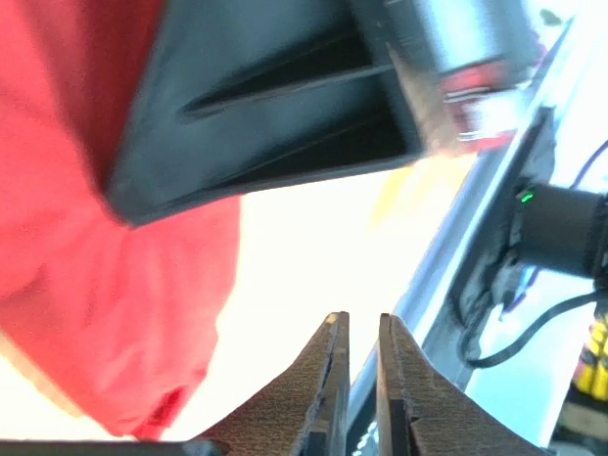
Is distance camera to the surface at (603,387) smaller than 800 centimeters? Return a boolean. True
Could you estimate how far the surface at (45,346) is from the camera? 15.5 centimeters.
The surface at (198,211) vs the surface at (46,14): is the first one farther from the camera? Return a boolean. True
